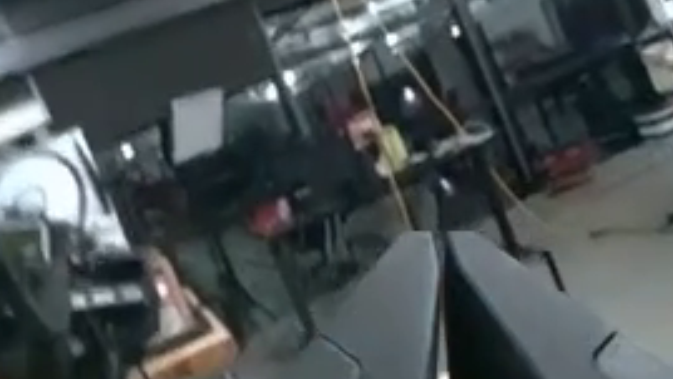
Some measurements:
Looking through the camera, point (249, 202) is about 489 cm away.
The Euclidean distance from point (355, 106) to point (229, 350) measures 341 cm.
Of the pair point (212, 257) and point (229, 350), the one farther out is point (212, 257).
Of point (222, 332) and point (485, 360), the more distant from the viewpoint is point (222, 332).
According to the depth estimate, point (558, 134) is 534 cm from the camera.
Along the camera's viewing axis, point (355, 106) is 507 cm out.
